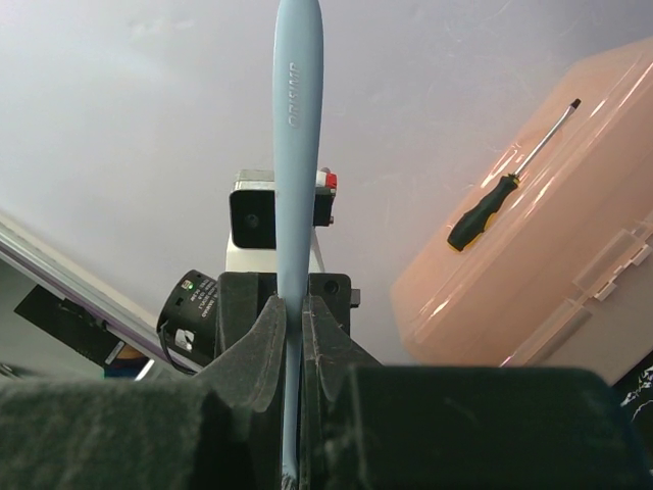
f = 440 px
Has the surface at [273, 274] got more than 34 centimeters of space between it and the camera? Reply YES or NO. NO.
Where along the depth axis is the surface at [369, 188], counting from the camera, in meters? Roughly 0.65 meters.
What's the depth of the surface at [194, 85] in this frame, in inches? Roughly 24 inches.
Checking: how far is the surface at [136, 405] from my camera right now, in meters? Roughly 0.03 meters.
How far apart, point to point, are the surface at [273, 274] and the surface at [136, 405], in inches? Roughly 8 inches.
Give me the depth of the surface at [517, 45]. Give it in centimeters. Roughly 58 centimeters.
